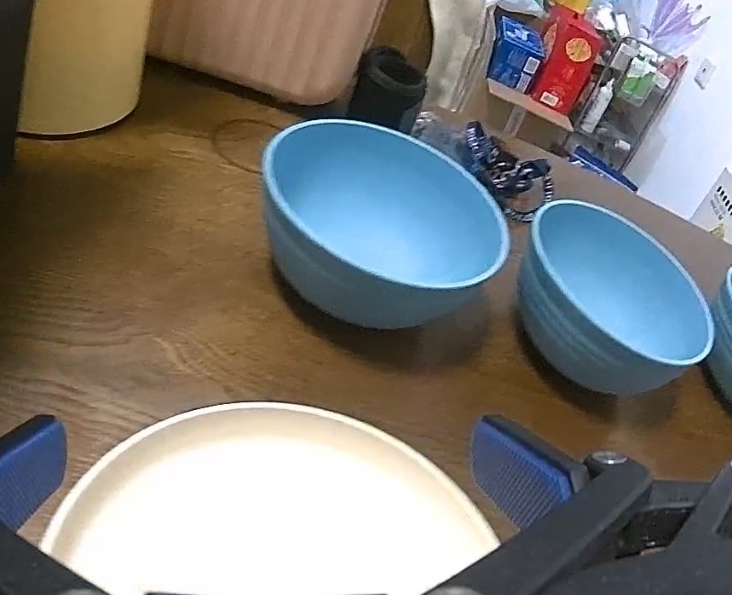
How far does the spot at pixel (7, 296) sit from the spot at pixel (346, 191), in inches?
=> approx. 8.9 inches
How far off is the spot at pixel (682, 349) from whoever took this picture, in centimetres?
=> approx. 40.8 centimetres
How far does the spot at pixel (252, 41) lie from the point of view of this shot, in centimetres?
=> approx. 49.3 centimetres
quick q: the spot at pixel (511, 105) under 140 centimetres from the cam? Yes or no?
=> no
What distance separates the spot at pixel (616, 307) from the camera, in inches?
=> approx. 18.2 inches
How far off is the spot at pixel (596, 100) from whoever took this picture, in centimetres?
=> approx. 201.1 centimetres
